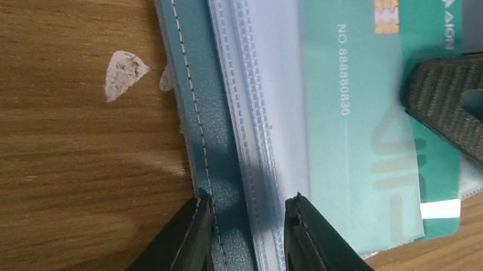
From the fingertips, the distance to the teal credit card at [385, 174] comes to 5.2 cm.
